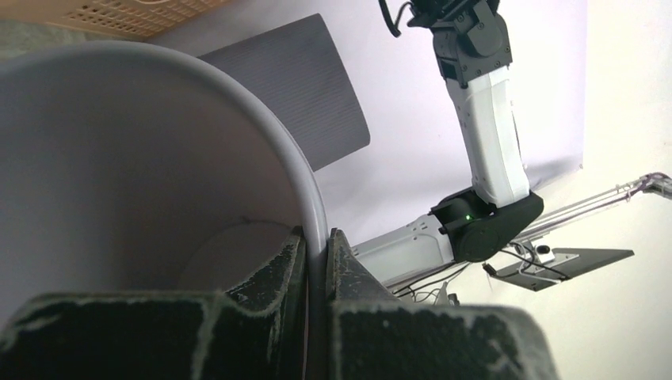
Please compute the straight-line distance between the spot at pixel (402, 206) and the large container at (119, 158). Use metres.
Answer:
About 0.681 metres, straight-line.
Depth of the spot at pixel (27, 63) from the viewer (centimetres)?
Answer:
The spot at pixel (27, 63) sits about 12.9 centimetres away.
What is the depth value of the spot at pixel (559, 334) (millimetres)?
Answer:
Depth: 1172 millimetres.
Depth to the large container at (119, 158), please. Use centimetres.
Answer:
Depth: 17.3 centimetres.
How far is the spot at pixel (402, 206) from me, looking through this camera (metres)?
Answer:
Its depth is about 0.797 metres.
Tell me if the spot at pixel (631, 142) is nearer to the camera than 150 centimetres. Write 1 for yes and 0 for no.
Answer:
1
